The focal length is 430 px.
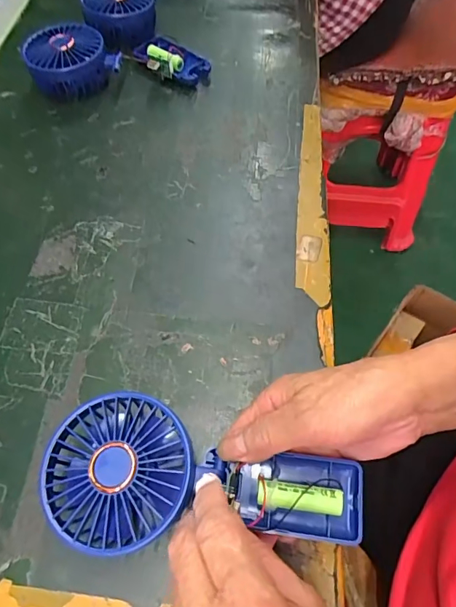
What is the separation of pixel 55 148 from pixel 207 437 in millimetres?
334

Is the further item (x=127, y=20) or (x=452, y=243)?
(x=452, y=243)

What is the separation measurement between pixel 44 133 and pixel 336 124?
0.68 m

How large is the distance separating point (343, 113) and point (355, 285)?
0.48 meters

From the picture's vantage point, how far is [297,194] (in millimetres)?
405

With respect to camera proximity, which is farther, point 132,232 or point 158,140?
point 158,140

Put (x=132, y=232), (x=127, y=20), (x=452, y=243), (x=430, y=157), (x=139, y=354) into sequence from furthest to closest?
(x=452, y=243)
(x=430, y=157)
(x=127, y=20)
(x=132, y=232)
(x=139, y=354)

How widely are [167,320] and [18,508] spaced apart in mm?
160

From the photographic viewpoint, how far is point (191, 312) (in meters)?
0.35

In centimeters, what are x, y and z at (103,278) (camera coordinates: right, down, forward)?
(-10.5, -2.1, 36.4)

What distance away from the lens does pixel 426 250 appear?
1.26m

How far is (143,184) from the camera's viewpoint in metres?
0.41

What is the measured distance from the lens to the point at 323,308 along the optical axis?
13.68 inches

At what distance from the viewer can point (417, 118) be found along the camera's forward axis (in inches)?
35.67

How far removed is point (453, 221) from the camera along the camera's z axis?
50.69 inches

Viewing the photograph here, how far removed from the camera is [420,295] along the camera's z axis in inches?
31.86

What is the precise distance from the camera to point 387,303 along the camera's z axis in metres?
1.24

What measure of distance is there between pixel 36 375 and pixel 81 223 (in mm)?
145

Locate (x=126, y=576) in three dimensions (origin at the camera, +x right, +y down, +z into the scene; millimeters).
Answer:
(-61, 164, 259)

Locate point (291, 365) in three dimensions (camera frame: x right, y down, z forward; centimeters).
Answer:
(4.7, 4.6, 32.3)

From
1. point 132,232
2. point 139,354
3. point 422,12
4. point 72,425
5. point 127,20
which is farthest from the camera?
point 422,12

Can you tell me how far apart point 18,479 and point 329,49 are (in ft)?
2.73

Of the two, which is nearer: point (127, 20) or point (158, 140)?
point (158, 140)
